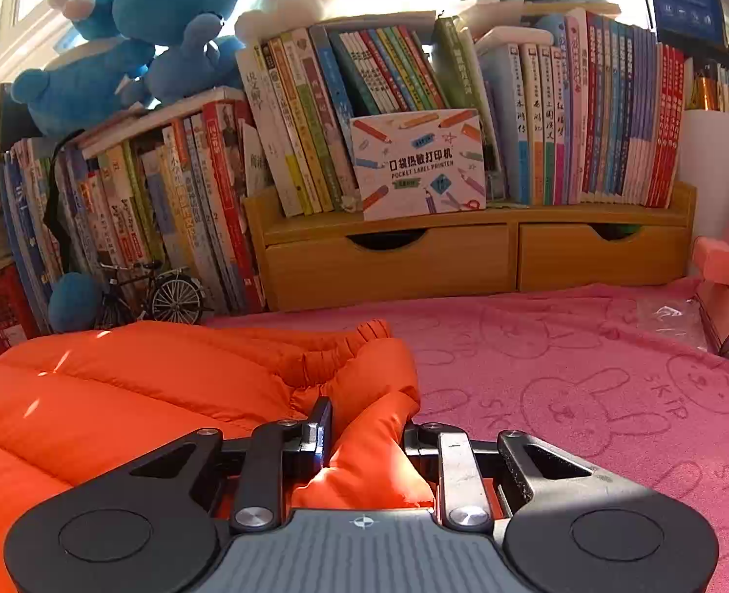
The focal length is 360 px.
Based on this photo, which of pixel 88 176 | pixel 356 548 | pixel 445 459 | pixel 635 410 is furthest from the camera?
pixel 88 176

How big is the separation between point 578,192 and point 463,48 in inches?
7.56

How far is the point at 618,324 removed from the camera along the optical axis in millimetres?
260

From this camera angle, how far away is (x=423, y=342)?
29.7 cm

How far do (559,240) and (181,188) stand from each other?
1.275ft

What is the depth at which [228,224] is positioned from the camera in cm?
33.1

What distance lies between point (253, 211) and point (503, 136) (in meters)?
0.257

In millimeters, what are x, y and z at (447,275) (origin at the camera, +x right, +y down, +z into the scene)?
(77, -20, 336)

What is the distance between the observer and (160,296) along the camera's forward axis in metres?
0.366

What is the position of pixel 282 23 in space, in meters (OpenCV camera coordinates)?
(-0.085, -0.290, 0.300)

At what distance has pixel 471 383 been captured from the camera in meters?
0.243

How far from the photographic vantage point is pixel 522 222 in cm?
31.6

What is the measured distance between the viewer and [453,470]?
0.235 feet

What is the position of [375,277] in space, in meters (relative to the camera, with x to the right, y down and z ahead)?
(0.010, -0.018, 0.339)

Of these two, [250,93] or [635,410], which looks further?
[250,93]

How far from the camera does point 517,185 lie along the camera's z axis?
1.082 ft

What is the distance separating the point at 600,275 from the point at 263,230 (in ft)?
1.115

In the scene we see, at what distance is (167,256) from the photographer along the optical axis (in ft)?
1.300

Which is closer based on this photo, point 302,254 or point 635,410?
point 635,410

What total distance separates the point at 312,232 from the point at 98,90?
1.036ft

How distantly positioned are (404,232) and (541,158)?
15.6 cm

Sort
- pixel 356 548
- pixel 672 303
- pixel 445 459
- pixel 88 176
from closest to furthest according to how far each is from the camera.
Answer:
pixel 356 548
pixel 445 459
pixel 672 303
pixel 88 176

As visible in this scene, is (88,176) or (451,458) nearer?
(451,458)
